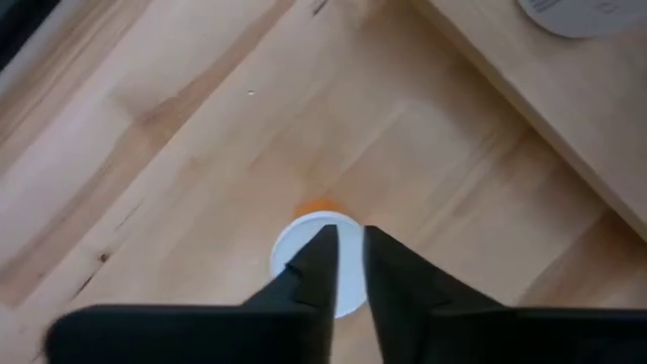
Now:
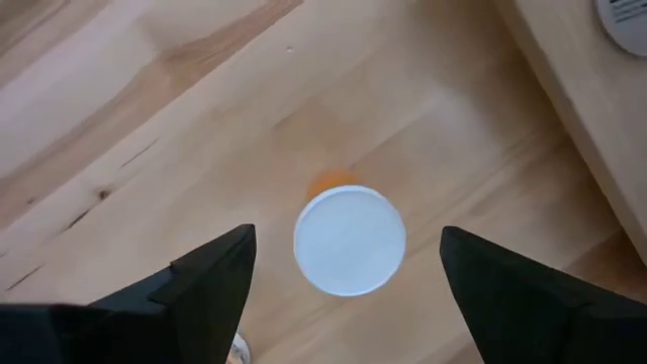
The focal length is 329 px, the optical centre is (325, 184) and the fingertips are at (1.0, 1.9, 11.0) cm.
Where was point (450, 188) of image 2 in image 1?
[430, 193]
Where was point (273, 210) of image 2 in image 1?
[259, 248]
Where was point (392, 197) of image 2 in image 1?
[374, 212]
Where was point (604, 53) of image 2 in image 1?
[537, 40]
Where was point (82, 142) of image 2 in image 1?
[77, 213]
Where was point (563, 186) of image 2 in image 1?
[543, 169]
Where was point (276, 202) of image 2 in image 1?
[261, 239]
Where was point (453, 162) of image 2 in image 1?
[428, 167]
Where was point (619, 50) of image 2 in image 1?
[551, 35]
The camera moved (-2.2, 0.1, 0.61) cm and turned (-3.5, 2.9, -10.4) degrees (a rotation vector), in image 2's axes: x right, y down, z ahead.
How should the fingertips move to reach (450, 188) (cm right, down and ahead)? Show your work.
Match in image 1: (430, 193)
Lens distortion: small
Without the rotation = (430, 193) rotated by (3.5, -2.9, 10.4) degrees = (410, 190)
Parallax in x = 410 - 450 = -40 px
Pixels from centre = 410 - 325 = 85 px
Depth = (focal length * move right - pixels from centre * move ahead) / parallax = (329 * (-2.2) - 85 * 0.61) / (-40) = (-723.8 - 51.85) / (-40) = -775.65 / (-40) = 19.4 cm
Right of the camera = (x - centre x) * depth / focal length = (450 - 325) * 19.4 / 329 = 7.4 cm
Down from the camera = (y - centre y) * depth / focal length = (188 - 184) * 19.4 / 329 = 0.2 cm
From the fingertips = (right, down, depth) - fingertips = (7.4, 0.2, 19.4) - (1.0, 1.9, 11.0) = (6.4, -1.7, 8.4) cm
Would closing now pinch that exact spot? no
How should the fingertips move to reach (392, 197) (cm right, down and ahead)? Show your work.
Match in image 1: (374, 212)
Lens distortion: small
Without the rotation = (374, 212) rotated by (3.5, -2.9, 10.4) degrees = (353, 199)
Parallax in x = 353 - 392 = -39 px
Pixels from centre = 353 - 325 = 28 px
Depth = (focal length * move right - pixels from centre * move ahead) / parallax = (329 * (-2.2) - 28 * 0.61) / (-39) = (-723.8 - 17.08) / (-39) = -740.88 / (-39) = 19.0 cm
Right of the camera = (x - centre x) * depth / focal length = (392 - 325) * 19.0 / 329 = 3.9 cm
Down from the camera = (y - centre y) * depth / focal length = (197 - 184) * 19.0 / 329 = 0.8 cm
From the fingertips = (right, down, depth) - fingertips = (3.9, 0.8, 19.0) - (1.0, 1.9, 11.0) = (2.9, -1.1, 8.0) cm
Would closing now pinch that exact spot? no
